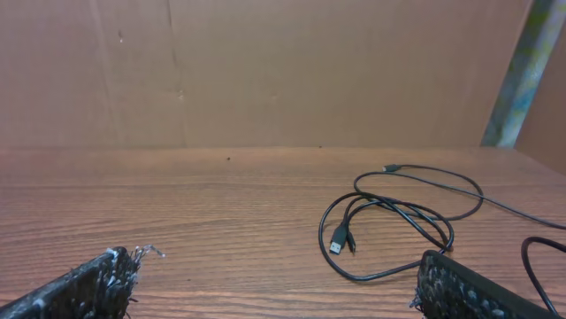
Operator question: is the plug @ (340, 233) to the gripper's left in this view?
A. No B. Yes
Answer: A. No
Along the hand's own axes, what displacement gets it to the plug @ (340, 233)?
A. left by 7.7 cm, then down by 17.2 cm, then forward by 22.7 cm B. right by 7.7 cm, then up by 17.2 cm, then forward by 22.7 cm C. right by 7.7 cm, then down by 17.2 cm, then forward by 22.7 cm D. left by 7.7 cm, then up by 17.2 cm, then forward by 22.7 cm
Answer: C. right by 7.7 cm, then down by 17.2 cm, then forward by 22.7 cm
